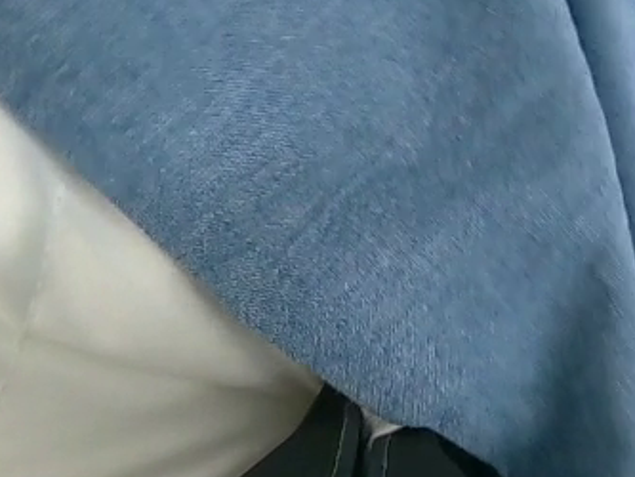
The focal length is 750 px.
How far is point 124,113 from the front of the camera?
0.129 metres

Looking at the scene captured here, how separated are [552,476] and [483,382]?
24mm

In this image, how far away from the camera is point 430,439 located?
105 millimetres

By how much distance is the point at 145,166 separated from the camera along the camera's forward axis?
0.422 ft

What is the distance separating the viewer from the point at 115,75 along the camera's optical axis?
0.425 ft

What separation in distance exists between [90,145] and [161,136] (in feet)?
0.037

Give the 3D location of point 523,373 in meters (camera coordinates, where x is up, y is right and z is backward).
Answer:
(-0.026, 0.040, -0.141)

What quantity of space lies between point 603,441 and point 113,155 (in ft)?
0.340

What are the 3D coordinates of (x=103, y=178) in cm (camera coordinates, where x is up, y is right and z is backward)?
(0.9, -3.4, -12.7)

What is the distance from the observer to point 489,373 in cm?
13.8

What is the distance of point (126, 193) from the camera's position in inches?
5.01

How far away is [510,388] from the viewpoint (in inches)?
5.46

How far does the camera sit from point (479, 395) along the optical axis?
136 millimetres

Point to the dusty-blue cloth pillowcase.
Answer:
[422, 132]

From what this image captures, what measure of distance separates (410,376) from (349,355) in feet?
0.039
